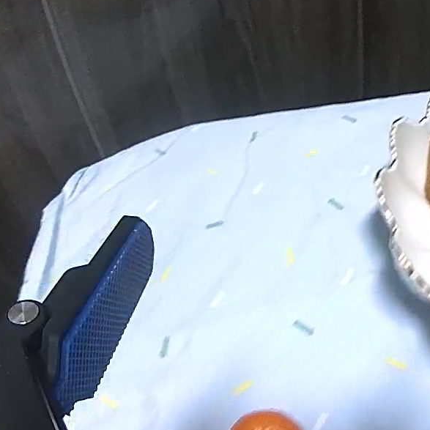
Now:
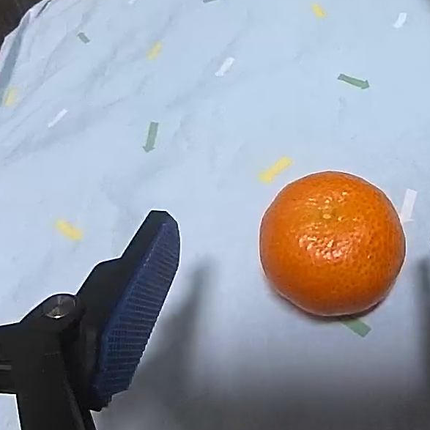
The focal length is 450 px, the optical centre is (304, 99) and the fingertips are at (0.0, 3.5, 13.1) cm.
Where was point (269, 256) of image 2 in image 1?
out of view
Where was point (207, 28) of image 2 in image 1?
[206, 256]
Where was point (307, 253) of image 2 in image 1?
out of view
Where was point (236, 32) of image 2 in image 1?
[227, 265]
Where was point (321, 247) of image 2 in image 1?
out of view
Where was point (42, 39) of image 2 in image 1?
[77, 229]
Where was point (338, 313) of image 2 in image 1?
out of view
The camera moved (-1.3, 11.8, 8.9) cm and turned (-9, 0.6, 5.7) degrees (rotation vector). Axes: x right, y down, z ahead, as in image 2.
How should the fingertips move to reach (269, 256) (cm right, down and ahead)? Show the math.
In image 1: out of view, so can't triangulate
Depth ≈ 12.4 cm
Right of the camera ≈ -1.0 cm
Down from the camera ≈ 4.5 cm
From the fingertips = (right, down, depth) − fingertips = (-1.0, 4.5, 12.4) − (0.0, 3.5, 13.1) = (-1.0, 1.0, -0.7) cm
Would the fingertips close on that exact spot? yes
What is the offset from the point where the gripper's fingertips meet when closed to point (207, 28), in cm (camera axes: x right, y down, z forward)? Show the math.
In image 1: (206, 256)
Lens distortion: too large to triangulate
Depth ≈ 25.4 cm
Right of the camera ≈ -5.6 cm
Down from the camera ≈ -4.1 cm
From the fingertips = (right, down, depth) − fingertips = (-5.6, -4.1, 25.4) − (0.0, 3.5, 13.1) = (-5.6, -7.6, 12.3) cm
Would the fingertips close on that exact spot? no
